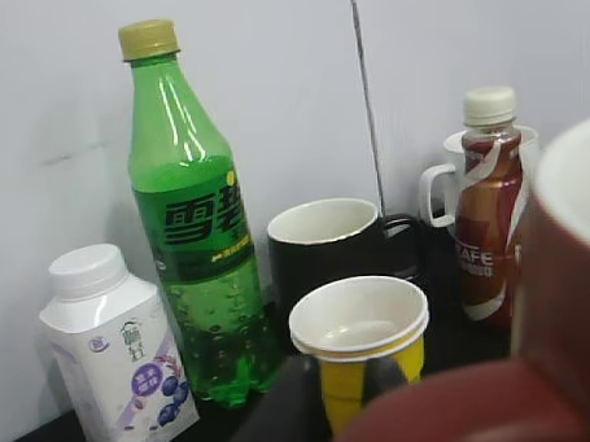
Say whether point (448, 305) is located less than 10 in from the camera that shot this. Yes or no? No.
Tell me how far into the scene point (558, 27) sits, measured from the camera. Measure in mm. 756 mm or so.
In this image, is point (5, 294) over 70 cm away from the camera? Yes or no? No.
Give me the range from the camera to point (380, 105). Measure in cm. 58.3 cm, roughly.
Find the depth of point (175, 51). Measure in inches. Somewhere near 14.2 in.
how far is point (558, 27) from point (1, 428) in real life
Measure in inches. It's about 27.7 in.
